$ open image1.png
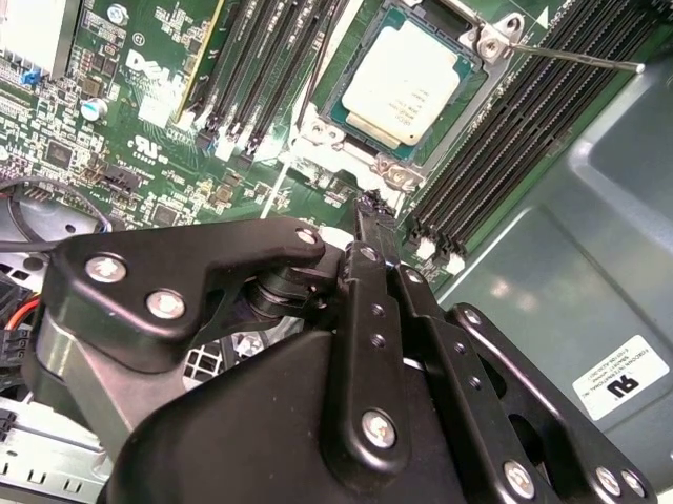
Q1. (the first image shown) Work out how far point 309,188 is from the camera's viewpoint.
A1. Point 309,188 sits about 221mm away.

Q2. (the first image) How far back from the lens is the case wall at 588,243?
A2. Somewhere near 176mm.

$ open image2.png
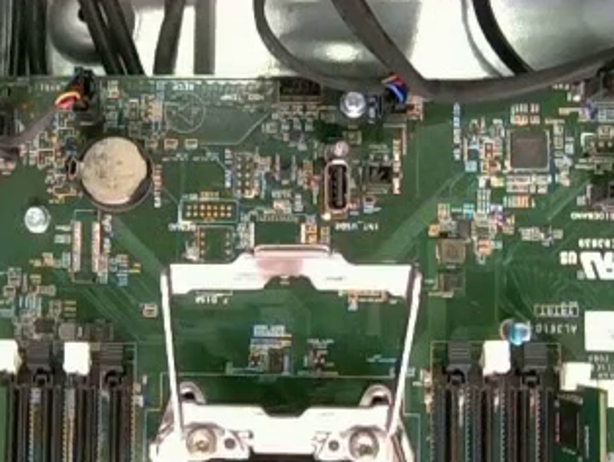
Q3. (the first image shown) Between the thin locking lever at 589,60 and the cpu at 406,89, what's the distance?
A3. My estimate is 73mm.

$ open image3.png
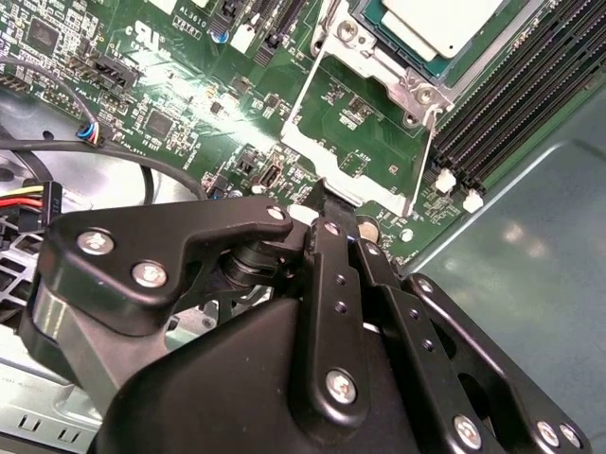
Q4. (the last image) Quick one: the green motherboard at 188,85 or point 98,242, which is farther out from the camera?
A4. The green motherboard at 188,85, by depth.

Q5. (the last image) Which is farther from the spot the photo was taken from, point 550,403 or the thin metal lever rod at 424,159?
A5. My answer is the thin metal lever rod at 424,159.

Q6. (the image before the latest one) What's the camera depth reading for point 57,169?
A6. It's 230mm away.

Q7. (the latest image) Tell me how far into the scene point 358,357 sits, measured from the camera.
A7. 72mm from the camera.

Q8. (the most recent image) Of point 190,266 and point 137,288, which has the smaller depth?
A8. That would be point 137,288.

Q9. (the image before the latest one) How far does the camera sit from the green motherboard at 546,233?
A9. The green motherboard at 546,233 sits about 235mm away.

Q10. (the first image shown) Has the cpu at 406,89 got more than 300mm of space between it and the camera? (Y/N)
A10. N.

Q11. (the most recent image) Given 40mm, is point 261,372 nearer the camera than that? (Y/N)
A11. N.

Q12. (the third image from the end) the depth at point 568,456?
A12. Around 86mm.

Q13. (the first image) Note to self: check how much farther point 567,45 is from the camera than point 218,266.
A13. 96mm, approximately.

